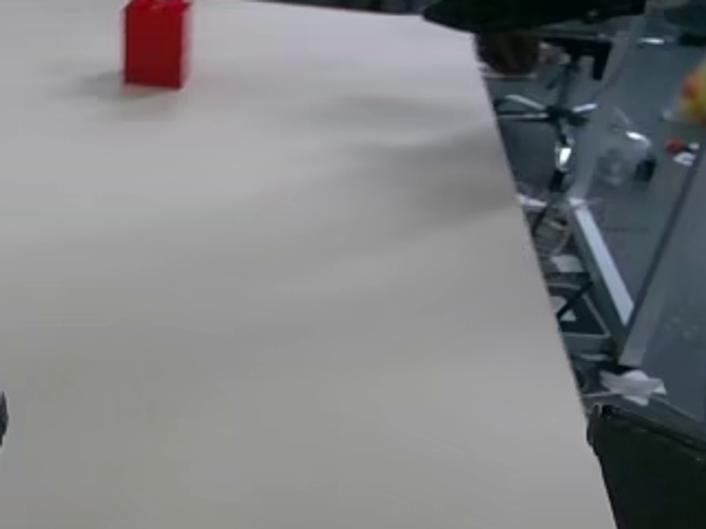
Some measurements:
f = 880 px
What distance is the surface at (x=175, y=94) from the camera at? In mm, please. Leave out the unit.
461

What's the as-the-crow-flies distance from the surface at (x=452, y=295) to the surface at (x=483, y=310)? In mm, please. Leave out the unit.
12

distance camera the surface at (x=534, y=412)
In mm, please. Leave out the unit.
239

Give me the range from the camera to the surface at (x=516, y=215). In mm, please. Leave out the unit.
359

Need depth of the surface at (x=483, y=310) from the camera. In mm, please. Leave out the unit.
289

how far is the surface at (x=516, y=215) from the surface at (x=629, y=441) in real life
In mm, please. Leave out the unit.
268

